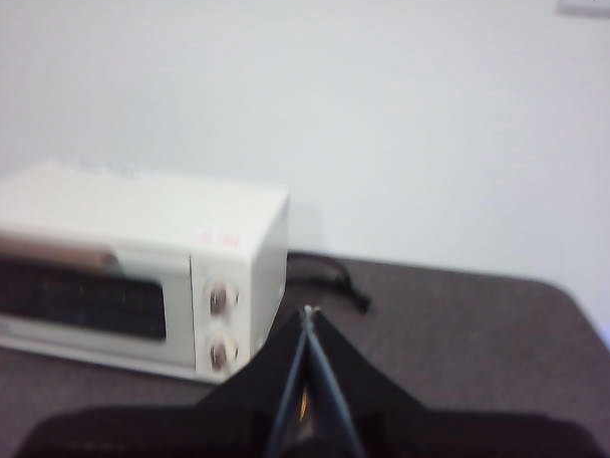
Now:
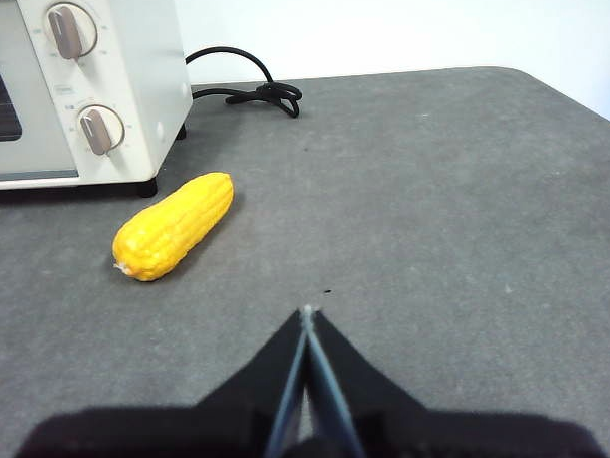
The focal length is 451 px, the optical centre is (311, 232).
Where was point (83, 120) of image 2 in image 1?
[212, 347]
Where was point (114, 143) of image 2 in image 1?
[228, 362]
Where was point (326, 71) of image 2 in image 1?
[396, 256]
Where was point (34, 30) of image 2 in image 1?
[196, 293]
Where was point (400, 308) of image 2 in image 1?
out of view
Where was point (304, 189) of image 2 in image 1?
hidden
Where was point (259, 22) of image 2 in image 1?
[348, 212]
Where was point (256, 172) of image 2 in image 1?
hidden
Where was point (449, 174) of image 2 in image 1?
hidden
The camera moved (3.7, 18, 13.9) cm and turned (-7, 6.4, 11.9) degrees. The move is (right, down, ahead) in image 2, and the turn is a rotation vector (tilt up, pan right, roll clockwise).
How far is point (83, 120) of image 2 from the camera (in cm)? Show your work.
In image 1: (212, 347)
Lens distortion: small
Without the rotation = (212, 347) rotated by (7, -6.4, -11.9) degrees = (182, 316)
Shift in y = 316 - 120 = 196 px
Pixels from centre = 316 - 232 = 84 px
Depth = (focal length * move down - pixels from centre * move ahead) / shift = (451 * 18 - 84 * 13.9) / 196 = (8118 - 1167.6) / 196 = 6950.4 / 196 = 35.5 cm
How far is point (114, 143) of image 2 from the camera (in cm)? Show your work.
In image 1: (228, 362)
Lens distortion: small
Without the rotation = (228, 362) rotated by (7, -6.4, -11.9) degrees = (201, 326)
Shift in y = 326 - 143 = 183 px
Pixels from centre = 326 - 232 = 94 px
Depth = (focal length * move down - pixels from centre * move ahead) / shift = (451 * 18 - 94 * 13.9) / 183 = (8118 - 1306.6) / 183 = 6811.4 / 183 = 37.2 cm
